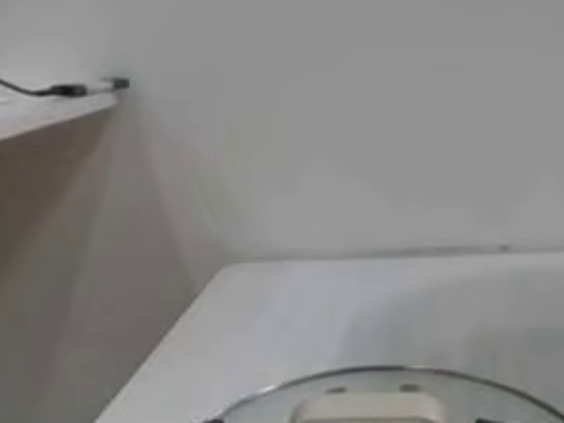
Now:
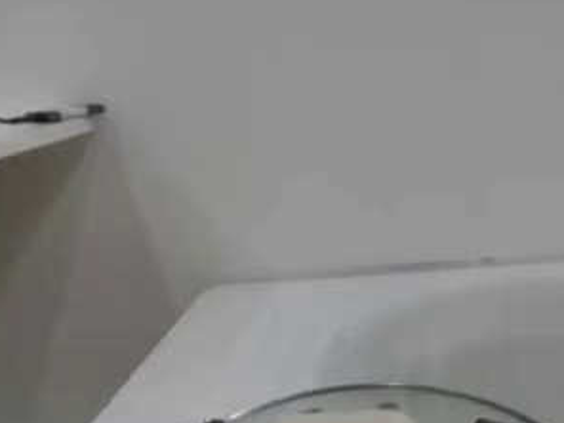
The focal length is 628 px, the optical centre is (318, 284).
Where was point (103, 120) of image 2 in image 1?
[127, 95]
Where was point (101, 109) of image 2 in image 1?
[126, 84]
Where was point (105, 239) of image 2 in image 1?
[126, 213]
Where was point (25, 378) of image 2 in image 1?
[43, 347]
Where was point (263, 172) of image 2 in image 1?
[285, 152]
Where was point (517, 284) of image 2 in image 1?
[533, 273]
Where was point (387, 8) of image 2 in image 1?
out of view
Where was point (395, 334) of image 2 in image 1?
[413, 318]
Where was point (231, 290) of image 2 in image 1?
[249, 268]
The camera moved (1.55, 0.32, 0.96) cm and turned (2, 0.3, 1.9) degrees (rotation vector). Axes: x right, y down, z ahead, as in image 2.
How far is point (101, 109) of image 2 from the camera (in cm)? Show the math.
Match in image 1: (126, 84)
Lens distortion: small
With the camera's turn undone = (126, 84) rotated by (-2, -0.3, -1.9) degrees = (118, 114)
Disparity in x = 118 - 101 = 17 px
Pixels from centre = 118 - 318 = -200 px
Depth = (focal length * move right - pixels from centre * move ahead) / disparity = (628 * 1.55 - (-200) * 0.96) / 17 = (973.4 - (-192)) / 17 = 1165.4 / 17 = 68.6 cm
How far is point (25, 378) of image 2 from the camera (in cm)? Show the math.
Match in image 1: (43, 347)
Lens distortion: small
With the camera's turn undone = (43, 347) rotated by (-2, -0.3, -1.9) degrees = (40, 379)
Disparity in x = 40 - 25 = 15 px
Pixels from centre = 40 - 318 = -278 px
Depth = (focal length * move right - pixels from centre * move ahead) / disparity = (628 * 1.55 - (-278) * 0.96) / 15 = (973.4 - (-266.88)) / 15 = 1240.28 / 15 = 82.7 cm
